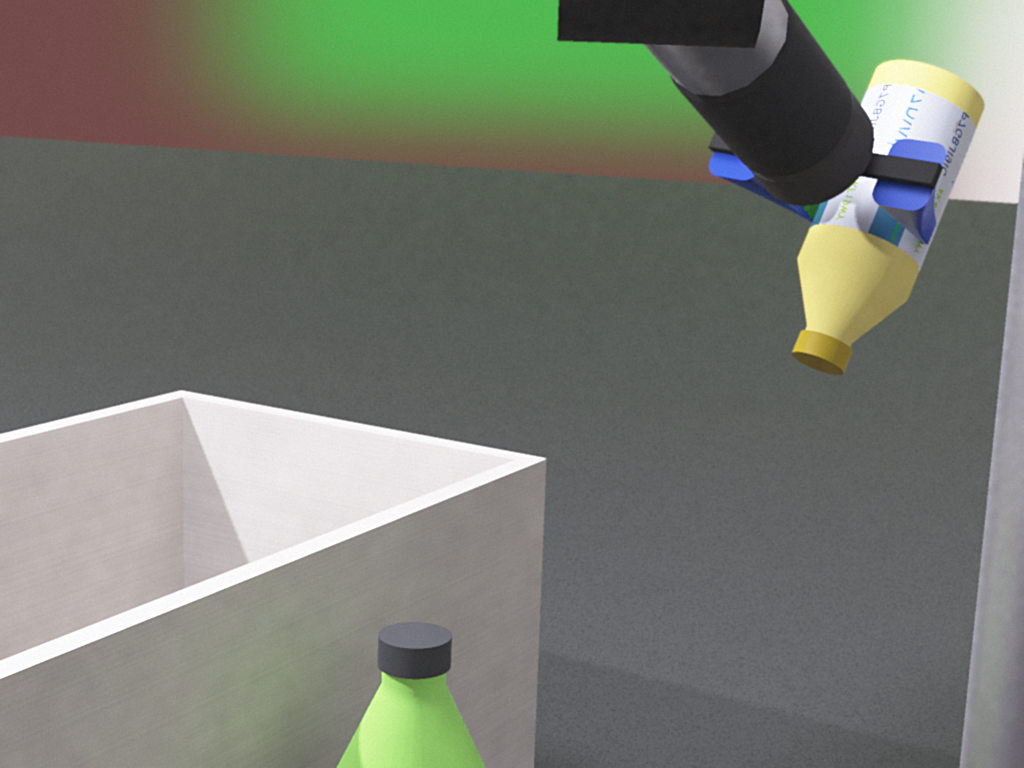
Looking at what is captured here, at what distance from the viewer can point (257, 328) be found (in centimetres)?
243.3

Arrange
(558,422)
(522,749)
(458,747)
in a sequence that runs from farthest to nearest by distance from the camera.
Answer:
(558,422), (522,749), (458,747)

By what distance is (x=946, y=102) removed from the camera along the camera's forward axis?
35.35 inches

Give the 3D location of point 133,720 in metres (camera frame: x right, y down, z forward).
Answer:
(-0.145, 0.129, 0.635)

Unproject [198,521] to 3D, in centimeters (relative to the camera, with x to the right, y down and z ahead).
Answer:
(-19.2, 8.4, 101.5)

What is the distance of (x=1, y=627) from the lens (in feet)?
2.968

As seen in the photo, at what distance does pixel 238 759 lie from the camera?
695mm

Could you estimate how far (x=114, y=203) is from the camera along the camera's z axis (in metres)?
3.958

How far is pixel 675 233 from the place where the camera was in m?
3.761

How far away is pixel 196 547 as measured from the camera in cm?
102.0

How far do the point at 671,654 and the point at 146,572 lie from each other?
0.410 meters

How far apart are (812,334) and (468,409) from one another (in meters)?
1.096

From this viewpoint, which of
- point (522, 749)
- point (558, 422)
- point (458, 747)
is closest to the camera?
point (458, 747)

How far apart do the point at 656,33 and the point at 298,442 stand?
0.370 m

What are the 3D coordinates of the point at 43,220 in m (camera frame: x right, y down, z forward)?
(-1.016, -0.354, 3.591)

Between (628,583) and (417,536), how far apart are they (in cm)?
60.2

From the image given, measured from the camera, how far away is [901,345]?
2.481 metres

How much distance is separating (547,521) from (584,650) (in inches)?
12.72

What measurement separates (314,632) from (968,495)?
1.090 metres

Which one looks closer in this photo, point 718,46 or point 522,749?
point 718,46

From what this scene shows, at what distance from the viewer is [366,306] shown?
2654 mm

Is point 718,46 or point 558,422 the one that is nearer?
point 718,46
